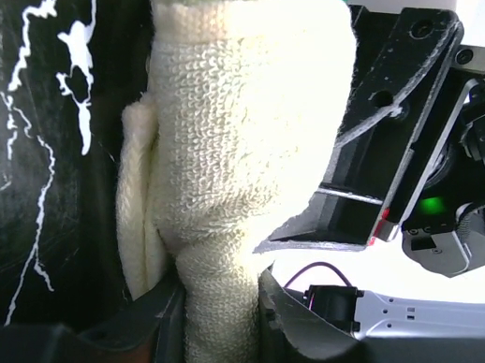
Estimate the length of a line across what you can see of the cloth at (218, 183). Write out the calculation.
Actual size ≈ 5.7 cm
Edges: (122, 158), (306, 206)
Apparent size = √((306 − 122)² + (206 − 158)²) = 190 px
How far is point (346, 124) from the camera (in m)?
0.139
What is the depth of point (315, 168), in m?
0.110
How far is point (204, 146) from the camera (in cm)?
9.7
